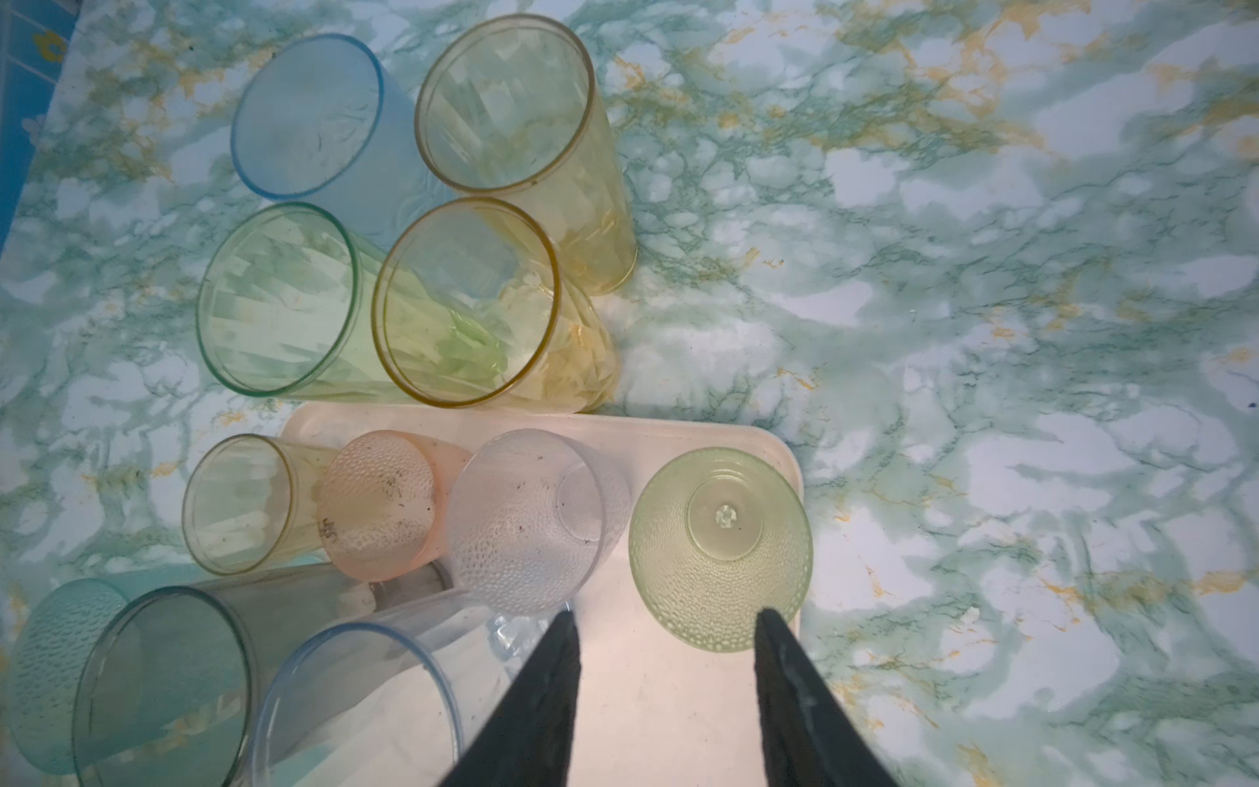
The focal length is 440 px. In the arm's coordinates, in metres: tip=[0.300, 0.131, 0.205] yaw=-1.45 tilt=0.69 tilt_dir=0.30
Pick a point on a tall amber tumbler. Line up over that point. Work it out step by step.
Tall amber tumbler: pixel (505, 83)
Going straight down, the gripper lands at: (693, 558)
Gap right in the image ≈ -0.084 m
Gap up in the image ≈ 0.206 m
Image right, in the arm's axes = (cos(yaw), sin(yaw)) = (cos(-1.45), sin(-1.45)) = (0.121, -0.993)
Image up, in the arm's axes = (-sin(yaw), cos(yaw)) = (0.993, 0.121)
Move = gap right × image right + gap up × image up = -0.084 × (0.121, -0.993) + 0.206 × (0.993, 0.121) = (0.194, 0.108) m
Goal = tip + move = (0.300, 0.131) + (0.194, 0.108) = (0.494, 0.239) m
Distance to move = √(0.194² + 0.108²) = 0.222 m
Lined up before the move (within 0.02 m)? 0.222 ≥ 0.02, so no
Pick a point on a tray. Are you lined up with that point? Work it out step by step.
Tray: pixel (666, 698)
Going straight down, the gripper lands at: (693, 558)
Gap right in the image ≈ -0.027 m
Gap up in the image ≈ -0.091 m
Image right, in the arm's axes = (cos(yaw), sin(yaw)) = (cos(-1.45), sin(-1.45)) = (0.121, -0.993)
Image up, in the arm's axes = (-sin(yaw), cos(yaw)) = (0.993, 0.121)
Move = gap right × image right + gap up × image up = -0.027 × (0.121, -0.993) + (-0.091) × (0.993, 0.121) = (-0.094, 0.016) m
Goal = tip + move = (0.300, 0.131) + (-0.094, 0.016) = (0.206, 0.147) m
Distance to move = √((-0.094)² + 0.016²) = 0.095 m
Lined up (within 0.02 m)? 0.095 ≥ 0.02, so no
